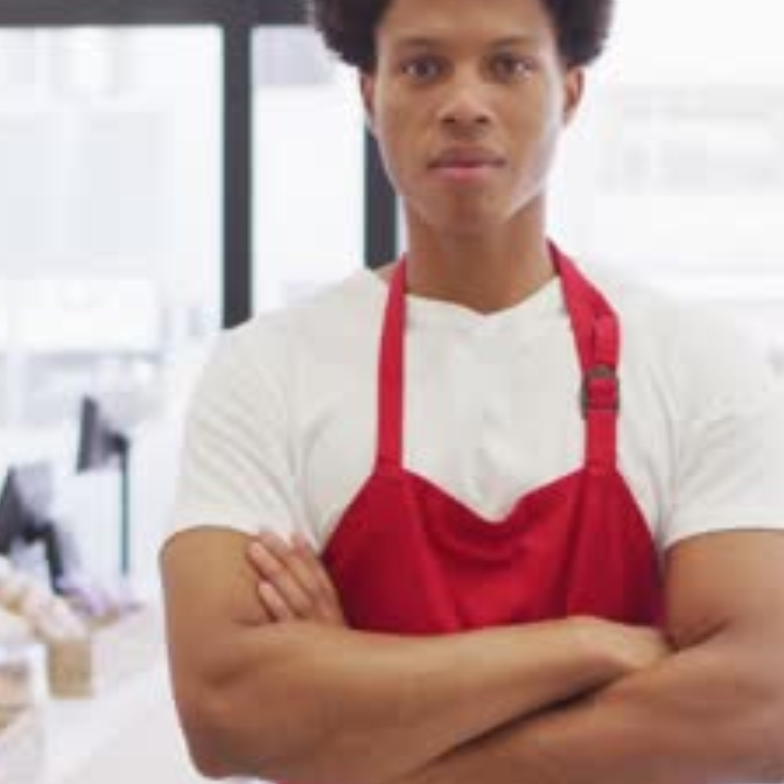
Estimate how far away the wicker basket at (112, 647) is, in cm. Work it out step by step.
Edges: (50, 681), (162, 632)
Actual size ≈ 21.6 cm
Apparent size = √((162 - 50)² + (681 - 632)²) = 122 px
Focal length ≈ 1910 px
Depth = focal length × actual size / apparent size = 1910 × 21.6 / 122 = 338.2 cm
